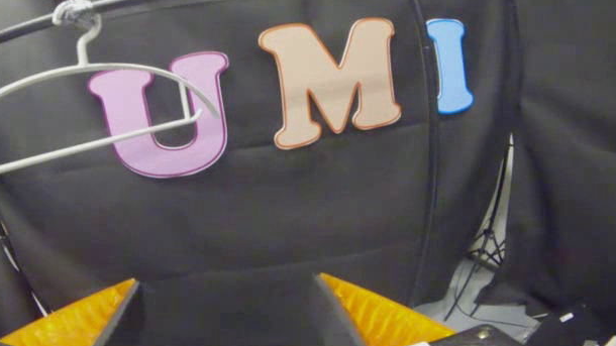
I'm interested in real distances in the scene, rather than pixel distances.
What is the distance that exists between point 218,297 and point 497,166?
3.527 ft

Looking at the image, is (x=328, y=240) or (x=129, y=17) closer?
(x=129, y=17)

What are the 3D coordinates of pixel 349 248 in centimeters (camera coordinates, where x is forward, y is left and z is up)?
(86.2, -12.2, -23.2)

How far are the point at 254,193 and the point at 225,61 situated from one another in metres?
0.344

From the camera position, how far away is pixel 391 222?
896 mm

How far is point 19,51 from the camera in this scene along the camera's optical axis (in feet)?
1.432

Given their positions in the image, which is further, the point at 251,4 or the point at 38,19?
the point at 251,4

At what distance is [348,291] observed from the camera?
14.0 cm

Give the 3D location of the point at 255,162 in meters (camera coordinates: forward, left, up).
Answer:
(0.724, 0.117, 0.026)

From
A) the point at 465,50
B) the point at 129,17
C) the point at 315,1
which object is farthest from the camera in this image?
the point at 465,50

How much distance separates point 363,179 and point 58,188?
2.453 ft

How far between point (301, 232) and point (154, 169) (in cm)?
39.5

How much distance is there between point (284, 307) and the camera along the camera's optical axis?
2.734 feet

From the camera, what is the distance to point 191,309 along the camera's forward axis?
29.30 inches

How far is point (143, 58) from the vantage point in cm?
57.5

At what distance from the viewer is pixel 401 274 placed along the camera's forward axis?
97.8 cm

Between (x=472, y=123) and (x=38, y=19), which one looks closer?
(x=38, y=19)

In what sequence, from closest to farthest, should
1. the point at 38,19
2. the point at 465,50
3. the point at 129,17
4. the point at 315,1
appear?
the point at 38,19 → the point at 129,17 → the point at 315,1 → the point at 465,50

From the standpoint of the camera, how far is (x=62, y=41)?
49.9cm

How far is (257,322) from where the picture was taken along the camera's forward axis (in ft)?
2.683

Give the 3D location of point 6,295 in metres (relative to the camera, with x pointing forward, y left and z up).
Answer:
(0.492, 0.719, -0.388)

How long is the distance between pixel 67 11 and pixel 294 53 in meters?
0.490

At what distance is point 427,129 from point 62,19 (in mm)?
872
